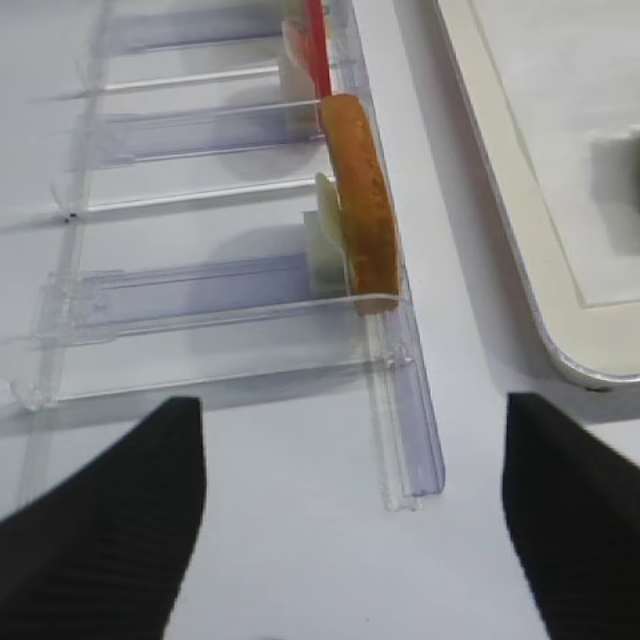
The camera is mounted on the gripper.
State the distance between the gripper fingertips and the red strip. No need to be exact. Write numbers in words.

Twenty-six centimetres

